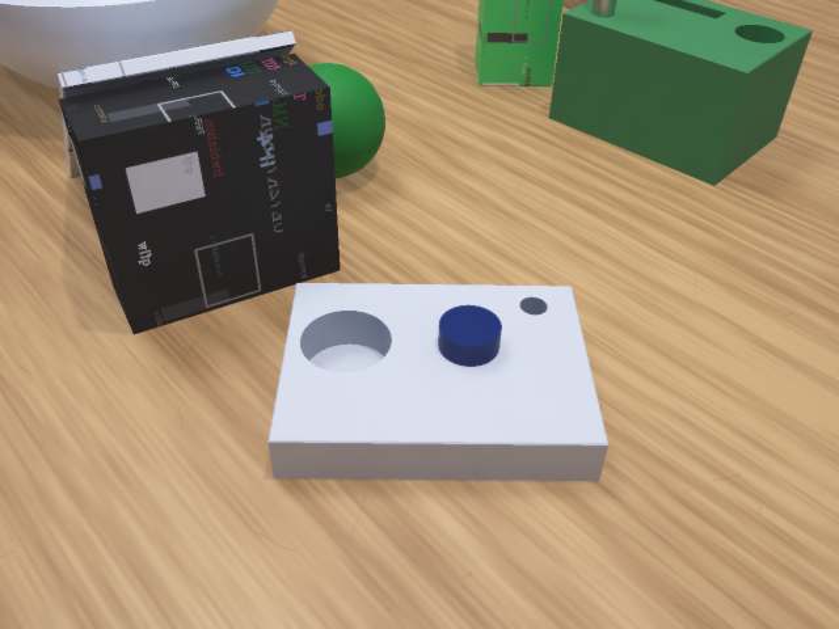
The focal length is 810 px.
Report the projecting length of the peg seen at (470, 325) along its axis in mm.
10 mm.
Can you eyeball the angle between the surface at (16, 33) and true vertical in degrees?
14°.
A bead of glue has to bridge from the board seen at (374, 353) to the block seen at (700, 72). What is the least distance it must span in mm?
144 mm.
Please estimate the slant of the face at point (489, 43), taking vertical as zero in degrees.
0°.
